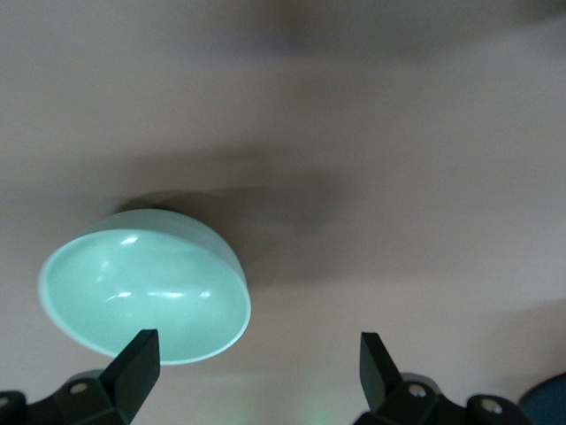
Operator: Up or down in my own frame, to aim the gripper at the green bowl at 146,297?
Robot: It's down.
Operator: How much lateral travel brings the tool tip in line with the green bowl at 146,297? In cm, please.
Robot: About 10.2 centimetres left, I think.
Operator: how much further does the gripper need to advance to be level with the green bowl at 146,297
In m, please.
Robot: 0.114 metres forward.
